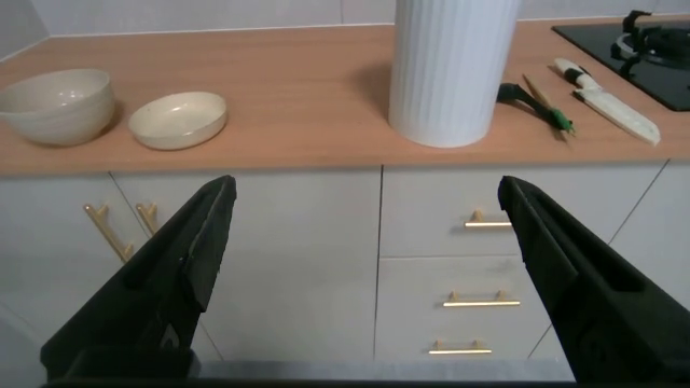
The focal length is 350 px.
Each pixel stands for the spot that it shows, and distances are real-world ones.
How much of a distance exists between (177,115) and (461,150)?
1.415 feet

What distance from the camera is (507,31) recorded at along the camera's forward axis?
0.403 metres

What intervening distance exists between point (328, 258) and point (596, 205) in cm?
44.7

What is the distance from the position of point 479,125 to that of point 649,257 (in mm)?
455

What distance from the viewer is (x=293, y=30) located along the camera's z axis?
83.3cm

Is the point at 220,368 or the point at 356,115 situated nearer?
the point at 356,115

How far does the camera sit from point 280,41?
789mm

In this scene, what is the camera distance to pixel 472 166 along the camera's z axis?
49.7 centimetres

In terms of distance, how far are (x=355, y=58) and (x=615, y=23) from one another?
2.151 feet

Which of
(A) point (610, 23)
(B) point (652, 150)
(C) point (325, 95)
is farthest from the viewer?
(A) point (610, 23)

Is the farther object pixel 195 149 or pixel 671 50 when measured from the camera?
pixel 671 50

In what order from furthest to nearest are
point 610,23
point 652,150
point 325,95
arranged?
point 610,23, point 325,95, point 652,150

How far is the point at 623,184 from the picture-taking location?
0.517 metres

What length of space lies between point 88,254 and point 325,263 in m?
0.452

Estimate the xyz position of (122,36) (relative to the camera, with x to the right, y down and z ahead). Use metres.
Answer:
(-0.549, -0.391, 0.863)

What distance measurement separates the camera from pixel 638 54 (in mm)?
674

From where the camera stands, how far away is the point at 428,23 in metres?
0.391

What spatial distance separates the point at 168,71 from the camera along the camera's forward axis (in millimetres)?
694

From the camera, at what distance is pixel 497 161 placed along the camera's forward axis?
474 millimetres

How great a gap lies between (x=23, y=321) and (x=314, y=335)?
0.705 meters

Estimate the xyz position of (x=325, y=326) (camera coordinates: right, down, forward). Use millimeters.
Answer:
(-43, 311, 819)

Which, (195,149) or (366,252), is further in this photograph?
(366,252)

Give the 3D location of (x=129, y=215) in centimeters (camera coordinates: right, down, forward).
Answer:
(-35.5, 3.6, 57.9)
